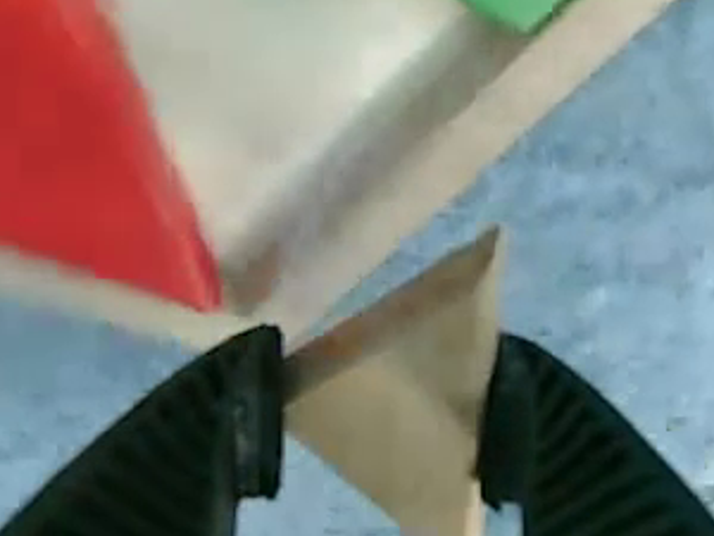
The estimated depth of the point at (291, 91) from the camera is 13 cm.
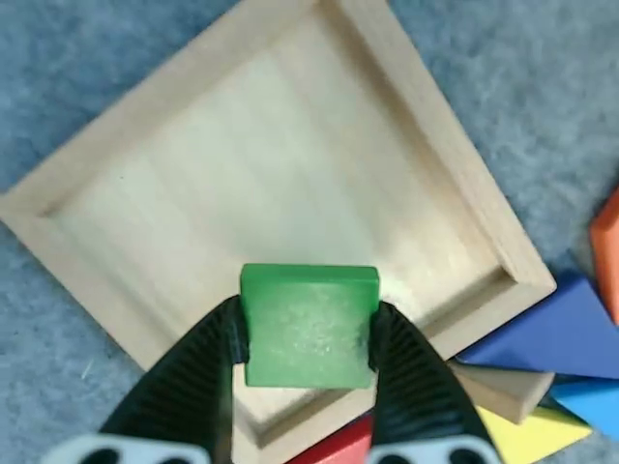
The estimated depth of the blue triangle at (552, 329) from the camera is 14 cm.
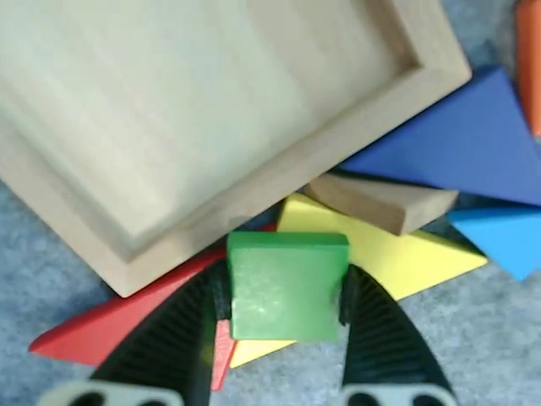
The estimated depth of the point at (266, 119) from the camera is 11 cm.
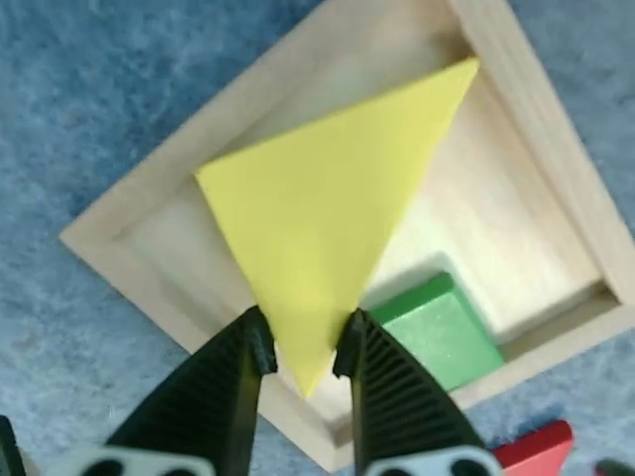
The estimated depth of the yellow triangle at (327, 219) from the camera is 11 cm.
